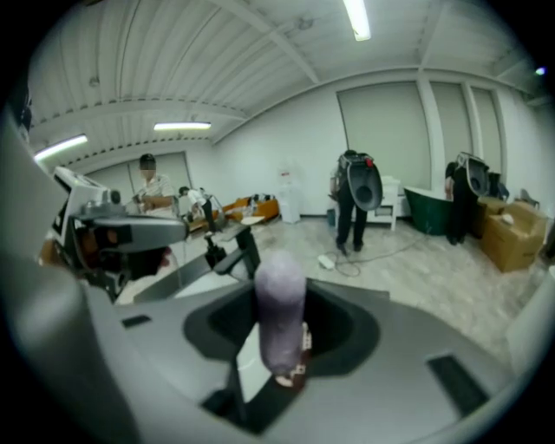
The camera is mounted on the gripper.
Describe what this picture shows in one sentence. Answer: A fisheye view from a gripper shows a long, rounded purple object up close, with people standing in a white-walled room with boxes and equipment behind it.
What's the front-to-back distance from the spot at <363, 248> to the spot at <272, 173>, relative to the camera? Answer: About 1.65 meters
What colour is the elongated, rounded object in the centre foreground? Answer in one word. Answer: Purple
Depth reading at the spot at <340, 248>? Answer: About 1.65 meters
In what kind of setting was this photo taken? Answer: A large indoor workspace
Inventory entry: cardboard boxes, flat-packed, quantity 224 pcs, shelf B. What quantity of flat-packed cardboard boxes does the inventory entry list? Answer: 224 pcs
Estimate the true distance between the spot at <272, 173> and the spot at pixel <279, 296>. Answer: About 3.36 meters
